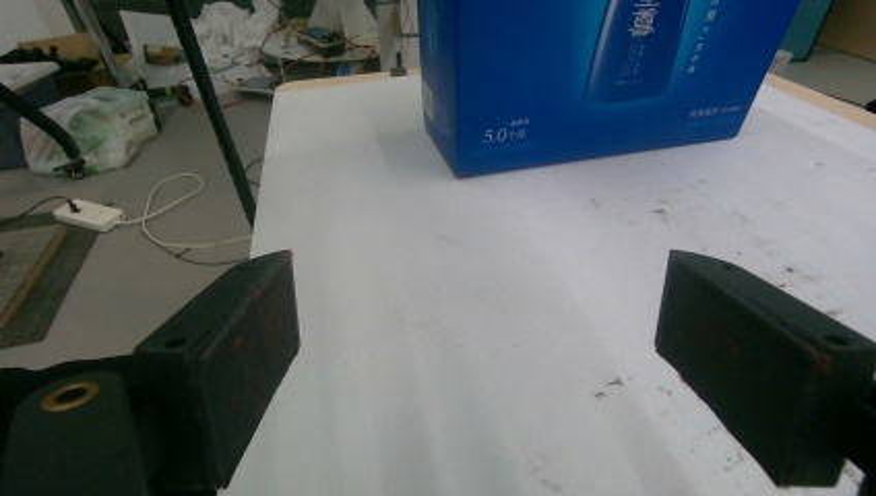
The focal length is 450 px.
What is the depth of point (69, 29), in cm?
273.4
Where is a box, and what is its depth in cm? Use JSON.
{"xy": [567, 79], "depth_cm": 35.6}
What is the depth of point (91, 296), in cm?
135.6
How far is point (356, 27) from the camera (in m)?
2.61
